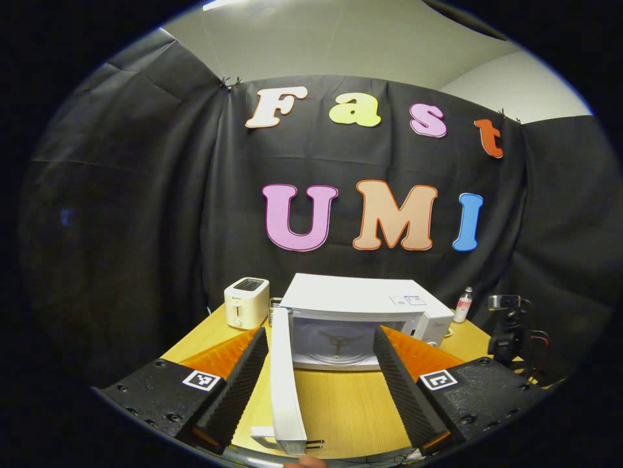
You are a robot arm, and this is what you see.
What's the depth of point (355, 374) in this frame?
0.414 metres
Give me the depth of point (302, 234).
0.818 metres
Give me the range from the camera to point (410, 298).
0.437 metres
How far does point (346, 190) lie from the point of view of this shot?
0.783 metres
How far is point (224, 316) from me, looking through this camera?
0.677 metres
